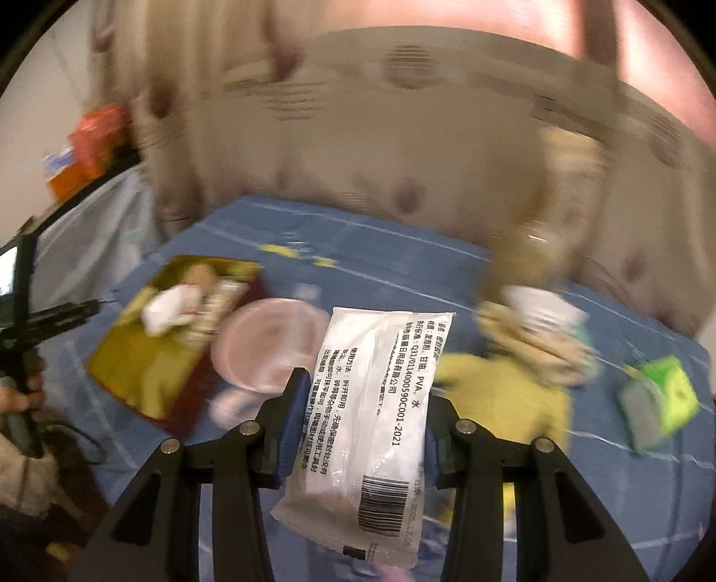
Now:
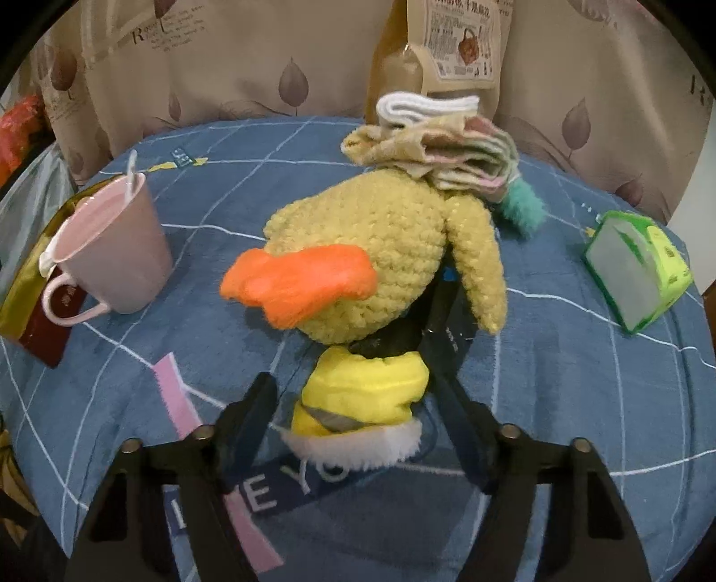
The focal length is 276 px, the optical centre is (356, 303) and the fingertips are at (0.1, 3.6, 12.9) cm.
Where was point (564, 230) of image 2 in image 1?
[609, 372]
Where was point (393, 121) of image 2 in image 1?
[527, 327]
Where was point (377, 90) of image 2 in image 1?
[505, 255]
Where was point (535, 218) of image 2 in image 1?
[591, 373]
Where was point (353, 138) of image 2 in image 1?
[491, 314]
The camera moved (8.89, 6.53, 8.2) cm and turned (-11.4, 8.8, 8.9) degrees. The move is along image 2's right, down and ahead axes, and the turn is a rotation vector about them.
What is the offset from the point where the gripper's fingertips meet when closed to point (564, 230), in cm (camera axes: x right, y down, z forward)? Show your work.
Same point in image 1: (609, 372)
Lens distortion: too large to triangulate
Estimated depth ≈ 21.8 cm
Right of the camera ≈ 21.4 cm
Down from the camera ≈ -7.5 cm
From the fingertips = (right, down, depth) − fingertips = (21.4, -7.5, 21.8) − (0.1, 3.6, 12.9) = (21.3, -11.1, 8.9) cm
Between the fingers? no
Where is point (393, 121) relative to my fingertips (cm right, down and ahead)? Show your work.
Same point in image 1: (527, 327)
Lens distortion: too large to triangulate
Estimated depth ≈ 13.5 cm
Right of the camera ≈ 2.2 cm
Down from the camera ≈ -10.7 cm
From the fingertips = (right, down, depth) − fingertips = (2.2, -10.7, 13.5) − (0.1, 3.6, 12.9) = (2.1, -14.3, 0.6) cm
Between the fingers? no
